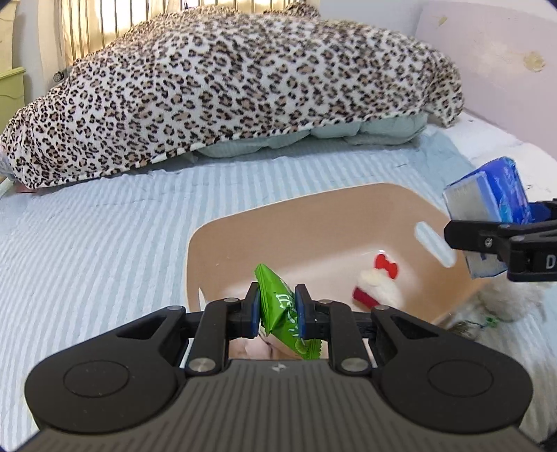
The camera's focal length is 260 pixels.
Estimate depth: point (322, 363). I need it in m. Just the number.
0.061
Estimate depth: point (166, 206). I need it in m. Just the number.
0.475
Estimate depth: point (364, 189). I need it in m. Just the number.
0.333
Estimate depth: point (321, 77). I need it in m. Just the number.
0.520
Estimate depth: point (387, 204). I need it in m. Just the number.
0.346
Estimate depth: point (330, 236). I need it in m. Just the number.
0.353
